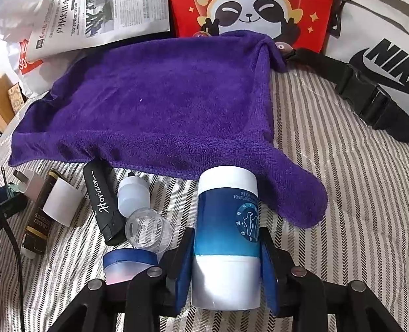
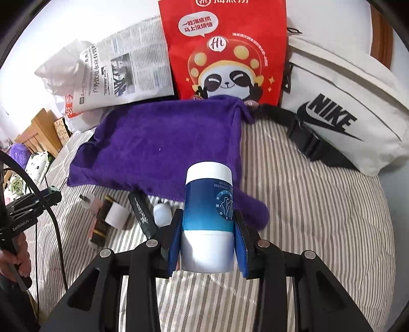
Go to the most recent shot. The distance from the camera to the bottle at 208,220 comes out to 9.1 cm.
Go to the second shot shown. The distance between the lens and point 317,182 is 20.3 cm.
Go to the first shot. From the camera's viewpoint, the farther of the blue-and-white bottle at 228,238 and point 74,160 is point 74,160.
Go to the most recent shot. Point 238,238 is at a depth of 8.7 cm.
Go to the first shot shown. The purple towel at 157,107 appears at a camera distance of 20.4 cm.
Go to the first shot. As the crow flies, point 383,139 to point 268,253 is 19.6 cm.
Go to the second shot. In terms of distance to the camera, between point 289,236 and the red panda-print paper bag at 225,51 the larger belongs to the red panda-print paper bag at 225,51.
